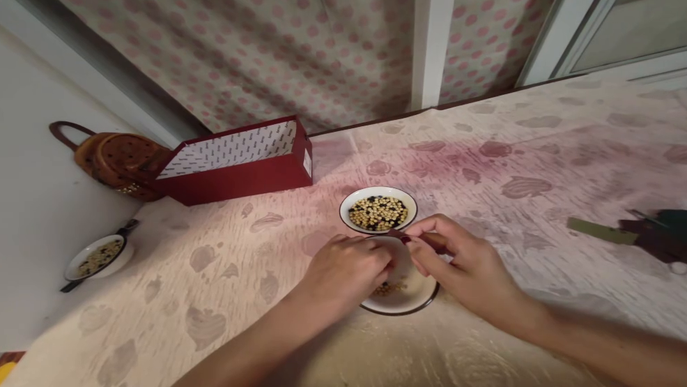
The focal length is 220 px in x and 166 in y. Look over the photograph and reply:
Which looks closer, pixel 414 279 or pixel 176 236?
pixel 414 279

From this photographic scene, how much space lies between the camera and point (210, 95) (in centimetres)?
61.3

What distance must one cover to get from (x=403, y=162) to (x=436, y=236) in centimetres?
26.8

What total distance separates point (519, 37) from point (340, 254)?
82.1cm

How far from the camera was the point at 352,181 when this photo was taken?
44.8cm

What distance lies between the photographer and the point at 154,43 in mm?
481

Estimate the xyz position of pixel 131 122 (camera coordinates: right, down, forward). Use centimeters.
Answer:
(-59.2, -26.4, 54.7)

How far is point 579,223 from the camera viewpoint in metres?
0.31

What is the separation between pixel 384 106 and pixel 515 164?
1.563 feet

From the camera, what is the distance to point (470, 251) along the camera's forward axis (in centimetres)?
19.8

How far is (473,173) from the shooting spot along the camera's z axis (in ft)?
1.33

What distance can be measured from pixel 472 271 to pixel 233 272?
33.3 centimetres

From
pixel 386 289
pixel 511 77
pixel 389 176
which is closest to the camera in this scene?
pixel 386 289

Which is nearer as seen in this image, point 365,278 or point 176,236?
point 365,278

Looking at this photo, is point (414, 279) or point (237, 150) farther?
point (237, 150)

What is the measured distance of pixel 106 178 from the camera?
445 mm

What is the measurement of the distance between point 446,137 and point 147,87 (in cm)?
93.8

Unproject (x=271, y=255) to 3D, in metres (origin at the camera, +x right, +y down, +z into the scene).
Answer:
(-0.120, 0.135, 0.350)

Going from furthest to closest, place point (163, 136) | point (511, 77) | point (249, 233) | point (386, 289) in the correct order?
point (511, 77) → point (163, 136) → point (249, 233) → point (386, 289)

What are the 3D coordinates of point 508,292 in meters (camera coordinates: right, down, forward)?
(0.129, 0.104, 0.187)

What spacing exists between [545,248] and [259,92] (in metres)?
0.77

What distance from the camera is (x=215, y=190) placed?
0.45m

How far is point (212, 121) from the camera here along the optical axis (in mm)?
680
